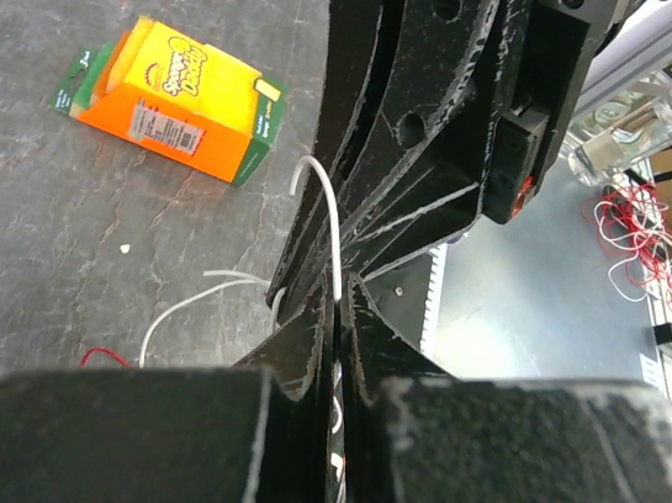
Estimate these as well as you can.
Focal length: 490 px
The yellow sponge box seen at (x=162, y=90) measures 9.2 cm across.
